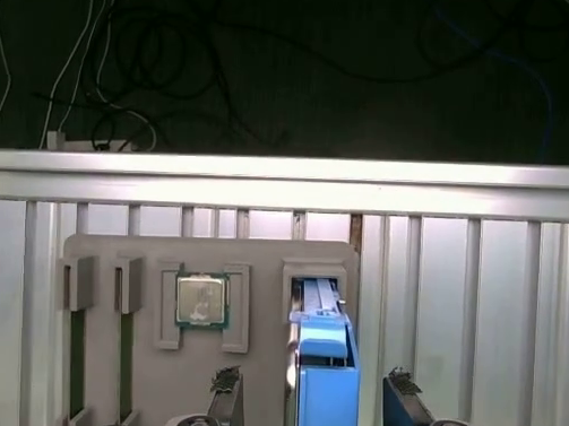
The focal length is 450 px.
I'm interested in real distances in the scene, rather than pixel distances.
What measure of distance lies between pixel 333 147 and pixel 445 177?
838 millimetres

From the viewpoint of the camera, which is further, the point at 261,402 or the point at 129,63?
the point at 129,63

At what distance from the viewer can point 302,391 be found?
6.13 inches

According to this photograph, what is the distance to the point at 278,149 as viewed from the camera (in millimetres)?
1141

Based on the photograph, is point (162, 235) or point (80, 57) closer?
point (162, 235)

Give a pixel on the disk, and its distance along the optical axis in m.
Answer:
[320, 365], 0.158 m

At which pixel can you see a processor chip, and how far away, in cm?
(200, 300), 29.8 cm

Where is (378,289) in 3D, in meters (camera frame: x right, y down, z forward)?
(0.065, 0.053, 0.313)

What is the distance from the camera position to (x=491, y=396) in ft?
1.019

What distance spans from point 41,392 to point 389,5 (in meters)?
1.121

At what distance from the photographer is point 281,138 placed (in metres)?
1.141

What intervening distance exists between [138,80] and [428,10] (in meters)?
0.762

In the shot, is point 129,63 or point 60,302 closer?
point 60,302

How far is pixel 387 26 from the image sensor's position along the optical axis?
44.12 inches

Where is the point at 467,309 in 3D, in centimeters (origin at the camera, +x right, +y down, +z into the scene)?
(12.5, 6.6, 31.1)

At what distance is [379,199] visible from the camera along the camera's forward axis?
312 millimetres

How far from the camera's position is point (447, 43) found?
1116mm

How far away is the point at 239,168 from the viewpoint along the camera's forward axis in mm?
315

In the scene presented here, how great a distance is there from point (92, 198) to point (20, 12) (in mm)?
1177

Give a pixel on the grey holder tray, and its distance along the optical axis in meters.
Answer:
(261, 269), 0.307 meters
